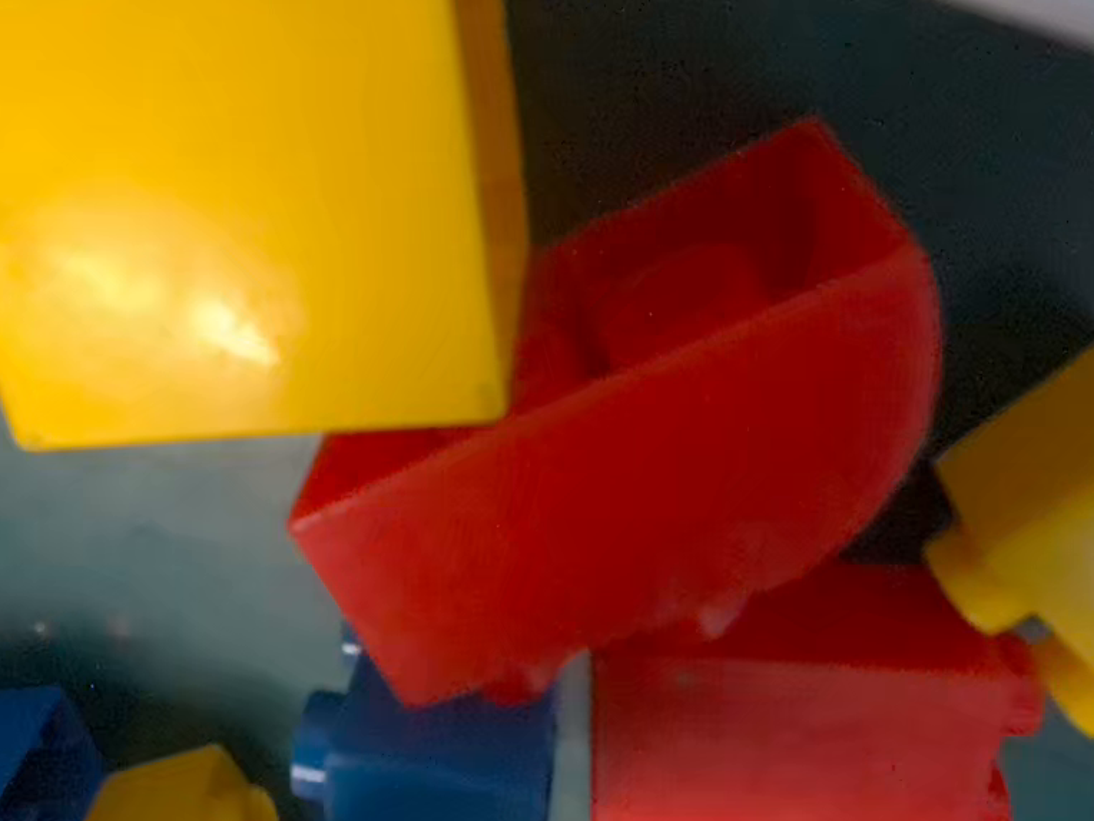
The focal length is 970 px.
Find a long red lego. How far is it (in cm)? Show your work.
Position in the image: (799, 741)
Endpoints: (592, 712), (998, 750)
Size in pixels = √((998 − 592)² + (750 − 712)²) = 408 px
Real size ≈ 3.8 cm
Distance from the camera = focal length × real size / size in pixels = 970 × 3.8 / 408 = 9.0 cm
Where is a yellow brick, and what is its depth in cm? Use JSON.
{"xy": [208, 138], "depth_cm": 6.4}
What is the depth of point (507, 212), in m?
0.070
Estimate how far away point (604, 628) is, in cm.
7.4
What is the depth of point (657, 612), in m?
0.073
